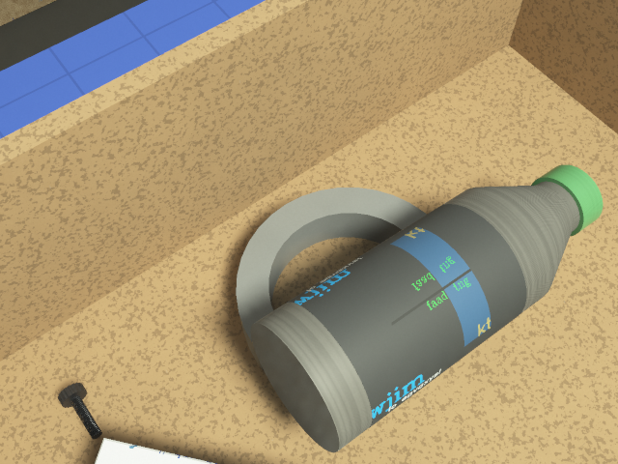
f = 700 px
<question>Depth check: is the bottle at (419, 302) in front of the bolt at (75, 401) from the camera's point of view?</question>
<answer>Yes.</answer>
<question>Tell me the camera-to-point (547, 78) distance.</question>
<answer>41.3 cm.</answer>
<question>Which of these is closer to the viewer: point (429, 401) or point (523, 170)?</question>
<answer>Point (429, 401).</answer>
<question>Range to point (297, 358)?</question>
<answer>23.5 cm.</answer>
